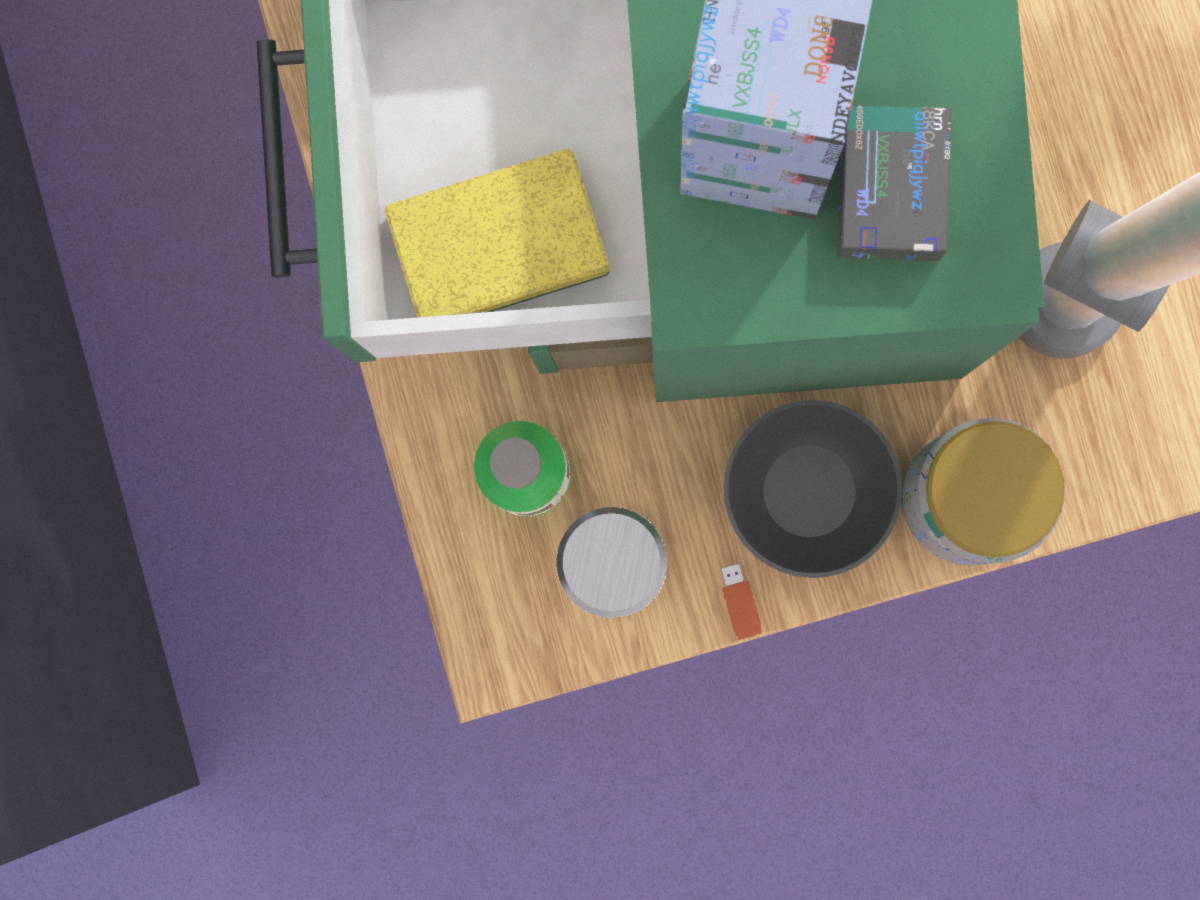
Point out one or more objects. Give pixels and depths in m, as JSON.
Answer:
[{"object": "jar", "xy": [984, 493], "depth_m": 1.291}, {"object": "sponge", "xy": [498, 238], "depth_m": 1.246}]

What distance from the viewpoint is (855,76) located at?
3.075 ft

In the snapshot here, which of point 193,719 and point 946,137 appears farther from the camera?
point 193,719

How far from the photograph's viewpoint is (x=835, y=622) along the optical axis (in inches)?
84.44

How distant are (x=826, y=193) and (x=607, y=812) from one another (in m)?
1.129

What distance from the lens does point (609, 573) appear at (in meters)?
1.294

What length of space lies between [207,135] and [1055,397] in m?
1.083

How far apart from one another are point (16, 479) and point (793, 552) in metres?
0.744

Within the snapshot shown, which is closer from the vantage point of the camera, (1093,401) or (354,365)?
(1093,401)

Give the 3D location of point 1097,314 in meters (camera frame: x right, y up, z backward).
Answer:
(0.299, 0.081, -1.307)

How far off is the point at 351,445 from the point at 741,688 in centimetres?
45.6

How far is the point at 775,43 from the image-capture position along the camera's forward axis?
36.98 inches

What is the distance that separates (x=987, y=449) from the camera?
129.2 centimetres

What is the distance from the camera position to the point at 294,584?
2.164 meters

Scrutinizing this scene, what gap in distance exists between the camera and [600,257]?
1.243 meters

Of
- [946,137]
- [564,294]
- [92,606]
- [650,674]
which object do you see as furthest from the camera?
[650,674]

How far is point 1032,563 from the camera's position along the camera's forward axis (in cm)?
214.2

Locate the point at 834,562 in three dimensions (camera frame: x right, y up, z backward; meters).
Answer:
(0.149, -0.072, -1.387)
